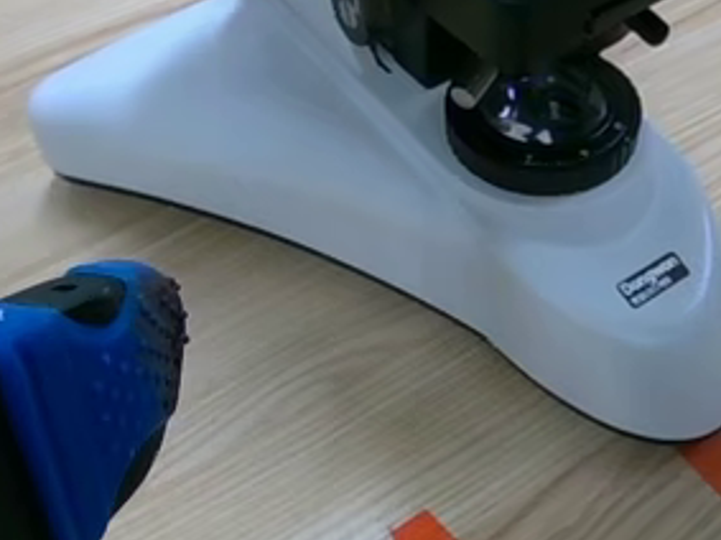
Nearer to camera: pixel column 701, row 44, or the microscope at column 424, row 174? Answer: microscope at column 424, row 174
What's the z-distance of pixel column 286, row 49 from the camera in centimetres? Digits only. Answer: 39.7
Pixel column 77, row 44 — depth in centimetres? Digits only. Answer: 51.8
Find the real distance, not the image one, between pixel column 701, row 44 and the microscope at column 424, row 174. [centimetres] Digits only. Answer: 21.6
Tell me how far into the scene pixel column 261, row 120 sits, measured from the camera. [centimetres] Digits only. Answer: 38.7
